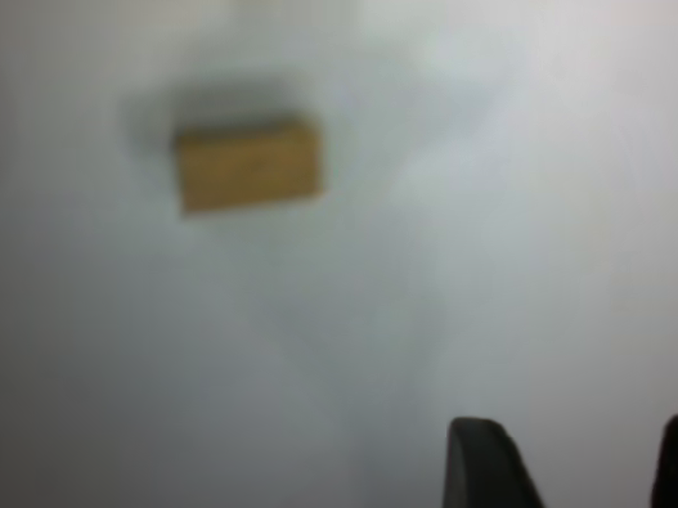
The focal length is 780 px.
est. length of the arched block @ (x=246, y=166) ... 6 centimetres.
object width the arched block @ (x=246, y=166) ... 3 centimetres.
